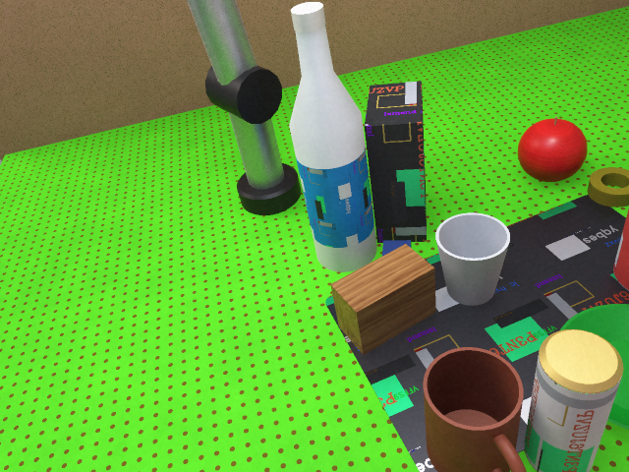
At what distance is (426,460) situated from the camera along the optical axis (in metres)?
0.483

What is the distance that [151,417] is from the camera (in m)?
0.562

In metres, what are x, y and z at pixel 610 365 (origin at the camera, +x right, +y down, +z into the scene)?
(0.198, 0.086, 0.374)

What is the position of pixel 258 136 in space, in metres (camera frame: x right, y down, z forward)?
(-0.071, -0.128, 0.720)

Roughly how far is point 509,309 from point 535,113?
41.2 cm

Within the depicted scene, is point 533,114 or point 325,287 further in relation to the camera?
point 533,114

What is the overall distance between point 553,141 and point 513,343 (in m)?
0.277

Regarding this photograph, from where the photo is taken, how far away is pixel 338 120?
1.809 ft

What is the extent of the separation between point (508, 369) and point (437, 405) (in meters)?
0.081

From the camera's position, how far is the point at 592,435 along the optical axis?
401 millimetres

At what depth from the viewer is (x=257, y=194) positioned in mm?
765

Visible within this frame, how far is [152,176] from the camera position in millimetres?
911

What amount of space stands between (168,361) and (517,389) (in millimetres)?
366

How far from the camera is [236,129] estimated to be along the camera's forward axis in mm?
720

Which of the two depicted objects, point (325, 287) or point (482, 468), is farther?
point (325, 287)

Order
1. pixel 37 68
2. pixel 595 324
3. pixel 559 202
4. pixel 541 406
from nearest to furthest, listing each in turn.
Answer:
1. pixel 541 406
2. pixel 595 324
3. pixel 559 202
4. pixel 37 68

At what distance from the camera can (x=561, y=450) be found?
0.418 m
